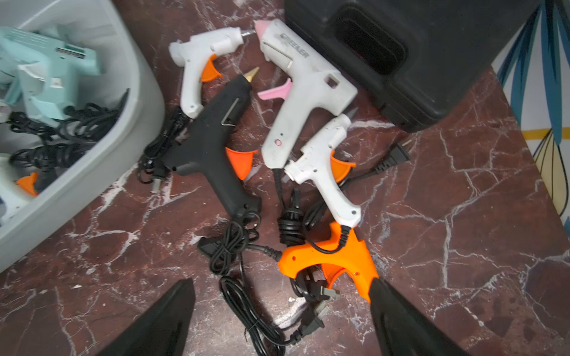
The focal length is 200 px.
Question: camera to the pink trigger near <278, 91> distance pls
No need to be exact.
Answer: Somewhere near 267 millimeters.

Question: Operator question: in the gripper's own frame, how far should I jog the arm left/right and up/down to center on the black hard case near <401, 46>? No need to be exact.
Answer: To line the gripper up with the black hard case near <401, 46> in its own frame, it should move 134 millimeters right and 108 millimeters up.

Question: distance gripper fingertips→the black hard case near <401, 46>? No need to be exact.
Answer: The fingertips are 263 millimeters from the black hard case near <401, 46>.

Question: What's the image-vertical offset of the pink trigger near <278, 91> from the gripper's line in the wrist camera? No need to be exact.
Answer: Around 62 millimeters up, I think.

